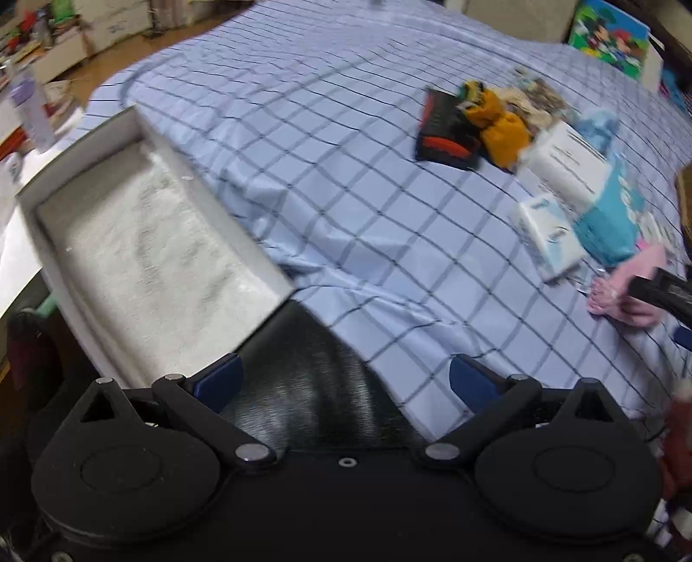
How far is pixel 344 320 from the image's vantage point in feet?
0.801

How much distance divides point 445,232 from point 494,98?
0.490 ft

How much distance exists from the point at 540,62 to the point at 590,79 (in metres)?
0.134

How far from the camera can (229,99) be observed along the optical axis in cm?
34.2

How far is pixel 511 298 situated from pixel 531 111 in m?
0.219

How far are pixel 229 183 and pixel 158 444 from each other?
29.6 cm

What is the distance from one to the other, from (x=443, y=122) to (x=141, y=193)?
370 mm

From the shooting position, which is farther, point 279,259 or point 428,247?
point 279,259

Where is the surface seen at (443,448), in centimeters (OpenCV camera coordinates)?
(2.0, 3.5, 6.0)

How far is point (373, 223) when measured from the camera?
0.277 metres

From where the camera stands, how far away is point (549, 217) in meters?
0.248

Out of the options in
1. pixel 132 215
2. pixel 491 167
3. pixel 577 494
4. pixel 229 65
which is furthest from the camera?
pixel 229 65

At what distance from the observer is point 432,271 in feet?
0.859

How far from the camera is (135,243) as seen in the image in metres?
0.326

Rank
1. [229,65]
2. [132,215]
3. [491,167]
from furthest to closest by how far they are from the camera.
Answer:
[229,65] → [132,215] → [491,167]

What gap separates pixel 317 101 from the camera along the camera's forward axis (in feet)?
1.125

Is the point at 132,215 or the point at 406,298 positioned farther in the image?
the point at 132,215

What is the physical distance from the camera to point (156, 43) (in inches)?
55.50

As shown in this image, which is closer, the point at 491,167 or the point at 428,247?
the point at 428,247

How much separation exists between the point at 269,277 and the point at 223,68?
357 mm

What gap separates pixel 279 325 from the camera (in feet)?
0.851

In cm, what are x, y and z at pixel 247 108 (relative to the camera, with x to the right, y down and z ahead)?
(-11.9, -20.4, 32.7)

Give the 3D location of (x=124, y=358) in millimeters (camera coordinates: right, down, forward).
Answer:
(-240, 81, 277)
